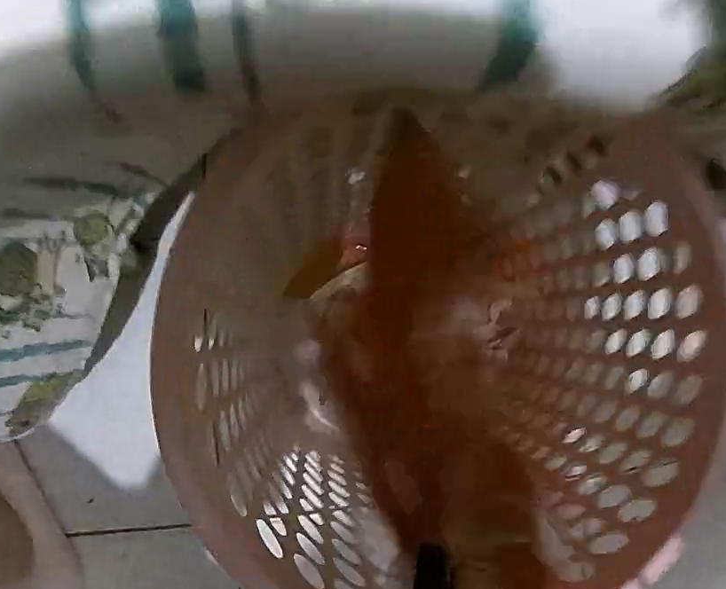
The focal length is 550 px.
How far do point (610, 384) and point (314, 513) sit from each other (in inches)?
6.79

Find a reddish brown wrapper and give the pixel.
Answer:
(419,325)

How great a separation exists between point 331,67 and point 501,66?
0.024 m

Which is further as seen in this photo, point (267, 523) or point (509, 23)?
point (267, 523)

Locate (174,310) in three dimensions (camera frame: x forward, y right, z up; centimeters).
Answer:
(17.7, -6.3, -0.3)

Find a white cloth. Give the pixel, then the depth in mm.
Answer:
[2, 325], 193 mm

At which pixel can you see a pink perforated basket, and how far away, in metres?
(632,379), 0.260 metres

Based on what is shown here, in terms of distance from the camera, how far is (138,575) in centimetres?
35.9

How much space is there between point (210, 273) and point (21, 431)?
177 mm

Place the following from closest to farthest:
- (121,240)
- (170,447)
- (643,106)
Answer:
(643,106) < (170,447) < (121,240)

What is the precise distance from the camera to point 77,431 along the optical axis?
0.359 metres

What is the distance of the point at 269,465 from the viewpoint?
25.0 centimetres

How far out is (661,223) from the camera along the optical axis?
23.1 cm

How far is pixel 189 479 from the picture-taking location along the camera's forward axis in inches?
6.57

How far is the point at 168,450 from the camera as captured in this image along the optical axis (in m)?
0.167

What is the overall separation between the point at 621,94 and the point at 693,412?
0.197 metres

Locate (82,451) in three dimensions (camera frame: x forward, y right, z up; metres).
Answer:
(0.358, -0.214, -0.104)

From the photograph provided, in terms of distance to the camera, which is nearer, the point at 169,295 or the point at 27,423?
the point at 169,295

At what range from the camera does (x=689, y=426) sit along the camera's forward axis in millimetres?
217

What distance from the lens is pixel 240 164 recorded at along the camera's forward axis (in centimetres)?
18.6
